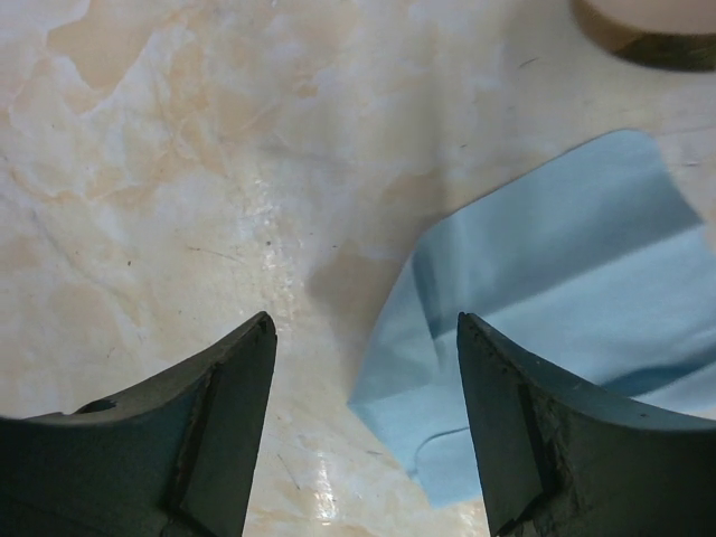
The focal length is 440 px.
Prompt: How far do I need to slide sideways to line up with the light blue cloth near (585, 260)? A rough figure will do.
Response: 3 inches right

